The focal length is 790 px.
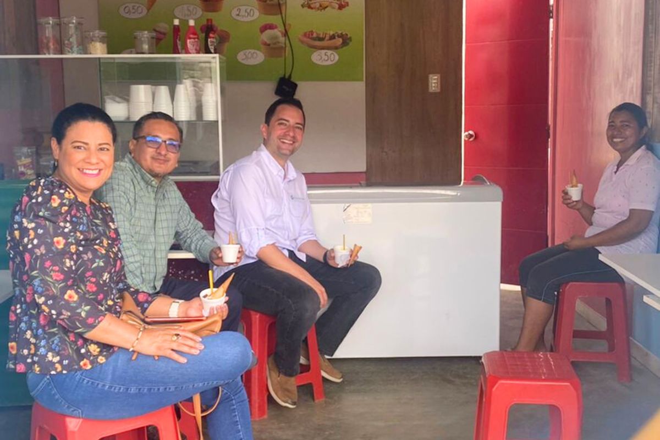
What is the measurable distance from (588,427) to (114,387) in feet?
6.29

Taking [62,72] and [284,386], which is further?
[62,72]

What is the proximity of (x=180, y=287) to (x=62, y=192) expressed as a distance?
1.03 meters

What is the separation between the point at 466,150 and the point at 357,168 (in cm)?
82

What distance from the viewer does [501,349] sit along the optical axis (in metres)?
4.06

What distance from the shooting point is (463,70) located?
5508 mm

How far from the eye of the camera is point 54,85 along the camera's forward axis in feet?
13.5

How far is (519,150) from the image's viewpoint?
17.8ft

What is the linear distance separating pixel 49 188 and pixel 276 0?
11.8ft

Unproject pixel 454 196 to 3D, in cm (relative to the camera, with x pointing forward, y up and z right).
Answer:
(371, 11, 58)

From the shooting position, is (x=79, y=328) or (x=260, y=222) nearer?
(x=79, y=328)

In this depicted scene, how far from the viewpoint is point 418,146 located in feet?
17.1

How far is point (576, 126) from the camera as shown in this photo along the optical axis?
16.4ft

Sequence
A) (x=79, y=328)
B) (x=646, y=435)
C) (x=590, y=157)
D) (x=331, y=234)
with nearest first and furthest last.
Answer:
(x=79, y=328) < (x=646, y=435) < (x=331, y=234) < (x=590, y=157)

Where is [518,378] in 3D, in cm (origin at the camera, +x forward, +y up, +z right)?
(225, -45, 53)

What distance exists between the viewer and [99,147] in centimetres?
217

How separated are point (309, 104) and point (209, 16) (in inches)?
35.3

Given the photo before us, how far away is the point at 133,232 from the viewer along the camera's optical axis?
2770 mm

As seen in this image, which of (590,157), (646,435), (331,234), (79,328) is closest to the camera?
(79,328)

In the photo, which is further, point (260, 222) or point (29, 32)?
point (29, 32)

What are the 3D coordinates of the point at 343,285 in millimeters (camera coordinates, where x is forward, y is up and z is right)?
(3535, -293, 60)

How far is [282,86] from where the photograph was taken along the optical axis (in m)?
5.38

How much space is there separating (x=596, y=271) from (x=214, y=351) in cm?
213
